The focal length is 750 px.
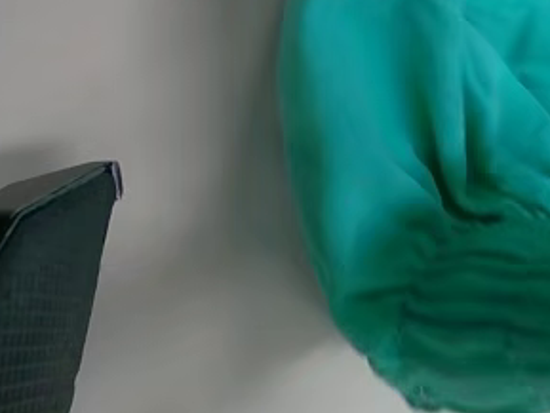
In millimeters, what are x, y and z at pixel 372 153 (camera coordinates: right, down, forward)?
(14, -8, 106)

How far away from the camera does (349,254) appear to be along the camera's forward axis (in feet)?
0.349

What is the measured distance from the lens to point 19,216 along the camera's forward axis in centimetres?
7.7

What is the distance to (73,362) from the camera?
93mm

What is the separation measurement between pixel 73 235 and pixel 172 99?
0.039 m

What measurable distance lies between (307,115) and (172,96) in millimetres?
27

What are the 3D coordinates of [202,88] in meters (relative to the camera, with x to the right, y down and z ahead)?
(-0.012, -0.020, 0.123)

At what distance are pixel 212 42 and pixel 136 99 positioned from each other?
16 millimetres

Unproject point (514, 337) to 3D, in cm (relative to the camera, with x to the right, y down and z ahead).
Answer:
(3.0, 1.7, 9.4)

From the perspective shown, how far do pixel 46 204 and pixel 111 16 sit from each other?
0.163 ft

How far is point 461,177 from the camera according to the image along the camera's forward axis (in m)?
0.112

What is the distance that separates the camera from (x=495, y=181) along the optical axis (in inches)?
4.60

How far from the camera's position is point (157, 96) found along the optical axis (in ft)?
0.397

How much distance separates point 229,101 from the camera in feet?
0.408

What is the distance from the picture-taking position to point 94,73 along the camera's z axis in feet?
0.391

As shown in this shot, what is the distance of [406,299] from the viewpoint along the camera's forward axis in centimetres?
10.5
